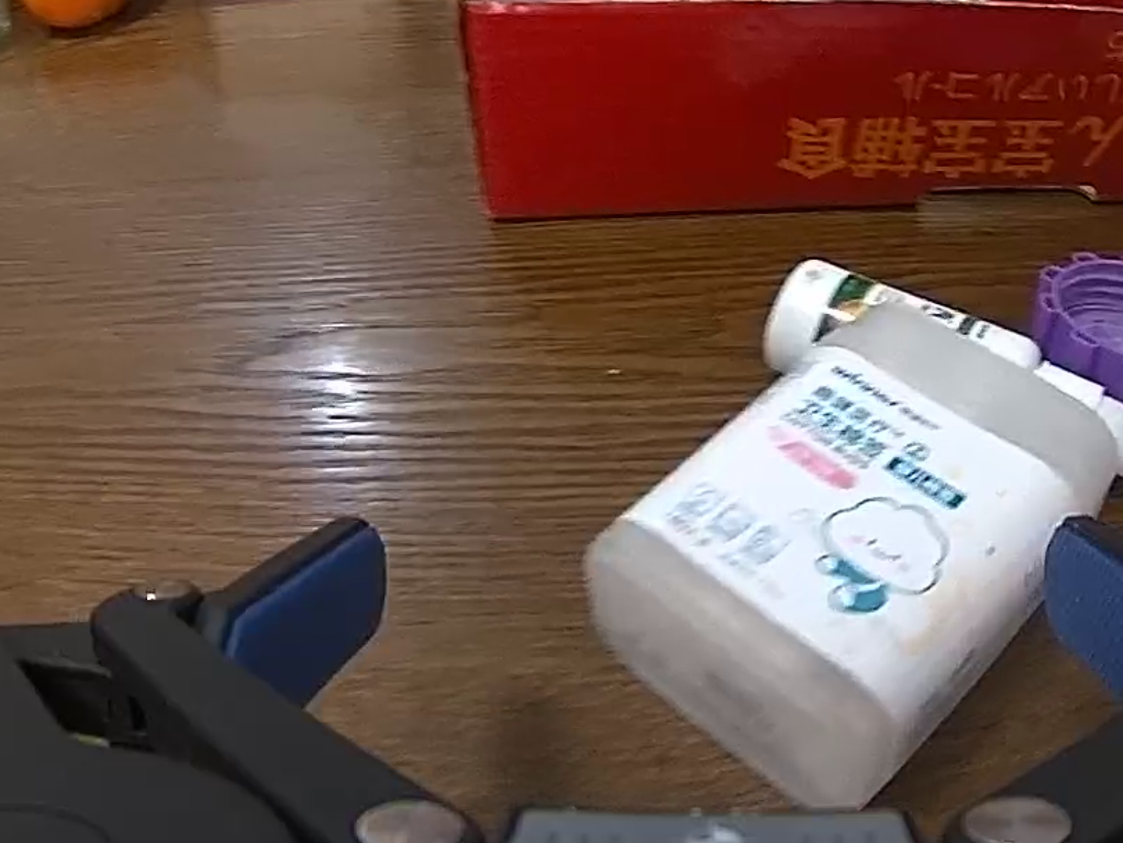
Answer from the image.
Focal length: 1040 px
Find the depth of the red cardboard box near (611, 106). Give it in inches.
11.1 inches.
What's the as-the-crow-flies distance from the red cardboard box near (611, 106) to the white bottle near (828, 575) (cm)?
15.9 centimeters.
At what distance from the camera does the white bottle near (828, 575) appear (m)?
0.160 meters.
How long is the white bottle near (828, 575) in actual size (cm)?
8.9 centimeters.
